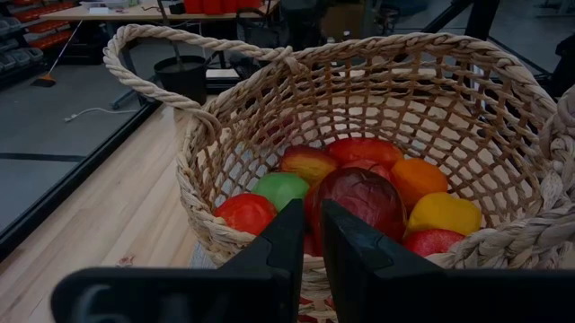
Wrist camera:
Measure the gap from the fingertips to the large red apple at [429, 241]. Answer in centimetres. Tell me briefly.
The gap is 16.4 centimeters.

Measure the gap from the fingertips to the basket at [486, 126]. Answer in centimetres. Tell me briefly.
The gap is 25.2 centimeters.

